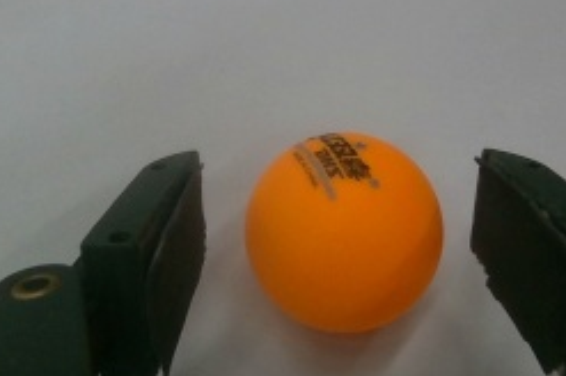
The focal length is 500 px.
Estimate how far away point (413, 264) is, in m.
0.090
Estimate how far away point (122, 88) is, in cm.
14.6
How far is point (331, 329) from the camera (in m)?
0.098
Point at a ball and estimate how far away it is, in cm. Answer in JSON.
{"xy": [344, 230], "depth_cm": 8.6}
